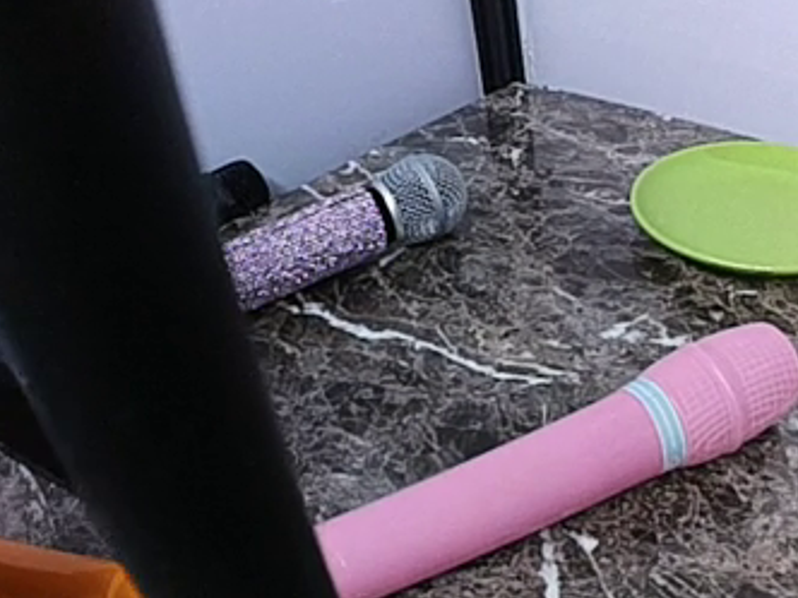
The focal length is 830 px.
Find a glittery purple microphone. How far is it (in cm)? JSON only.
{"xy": [323, 238], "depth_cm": 43.8}
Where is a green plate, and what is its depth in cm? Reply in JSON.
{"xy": [763, 205], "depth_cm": 43.8}
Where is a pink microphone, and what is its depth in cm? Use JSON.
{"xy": [539, 479], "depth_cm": 27.6}
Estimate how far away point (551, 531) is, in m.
0.291
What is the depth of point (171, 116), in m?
0.034
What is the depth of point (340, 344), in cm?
41.1
